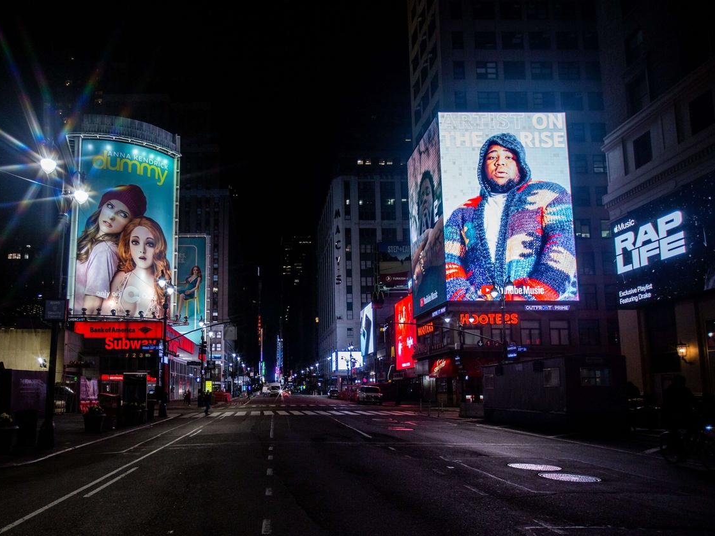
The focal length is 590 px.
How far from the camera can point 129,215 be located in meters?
60.2

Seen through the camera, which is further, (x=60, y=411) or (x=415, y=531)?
(x=60, y=411)

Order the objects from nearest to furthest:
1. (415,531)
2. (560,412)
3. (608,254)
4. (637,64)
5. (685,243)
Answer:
(415,531) → (560,412) → (685,243) → (637,64) → (608,254)

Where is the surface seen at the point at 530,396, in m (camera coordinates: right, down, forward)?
(8.16, 6.08, 28.31)

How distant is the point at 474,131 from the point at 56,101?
49.1 meters

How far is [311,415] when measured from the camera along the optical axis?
136 ft

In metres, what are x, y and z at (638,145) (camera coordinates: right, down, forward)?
(16.51, -7.25, 35.67)

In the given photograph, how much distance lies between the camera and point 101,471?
48.5 ft

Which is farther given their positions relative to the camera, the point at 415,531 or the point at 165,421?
the point at 165,421

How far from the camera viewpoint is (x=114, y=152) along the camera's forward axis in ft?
199

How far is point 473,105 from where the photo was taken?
67.8 m

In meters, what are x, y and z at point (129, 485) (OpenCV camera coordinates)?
(-4.92, 4.70, 12.48)

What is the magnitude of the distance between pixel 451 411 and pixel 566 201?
25312 millimetres

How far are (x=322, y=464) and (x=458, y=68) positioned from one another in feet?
201

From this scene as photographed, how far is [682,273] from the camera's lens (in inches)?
1198

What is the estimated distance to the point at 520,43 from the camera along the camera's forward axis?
70.0m

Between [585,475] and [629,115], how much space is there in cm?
2924

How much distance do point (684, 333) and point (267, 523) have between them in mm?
28605

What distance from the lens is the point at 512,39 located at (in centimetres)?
7008

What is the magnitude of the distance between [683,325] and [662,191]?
721cm

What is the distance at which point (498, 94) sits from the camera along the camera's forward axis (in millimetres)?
68349

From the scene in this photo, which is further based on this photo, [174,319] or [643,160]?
[174,319]

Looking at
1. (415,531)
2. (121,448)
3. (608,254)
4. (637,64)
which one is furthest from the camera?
(608,254)
